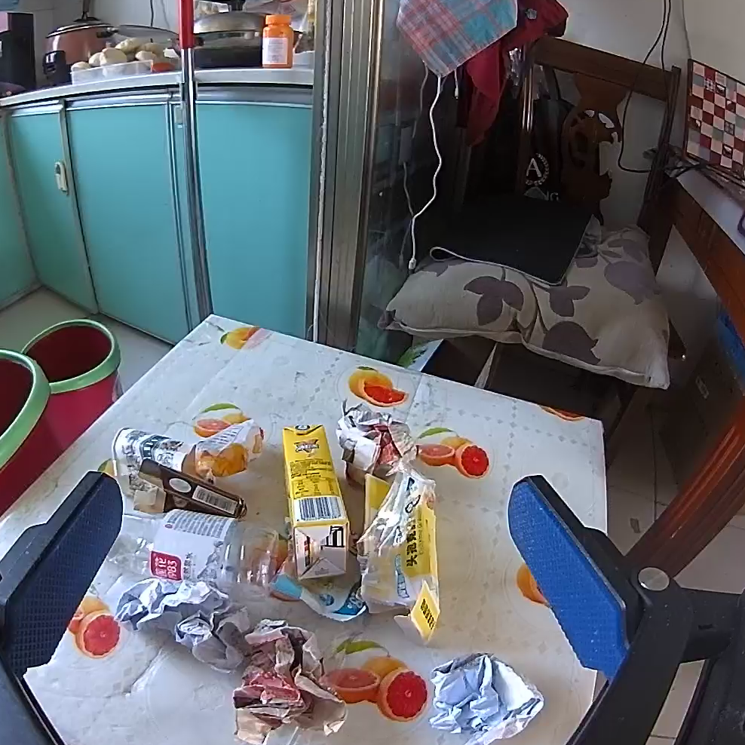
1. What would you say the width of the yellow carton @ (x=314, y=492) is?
approx. 4 cm
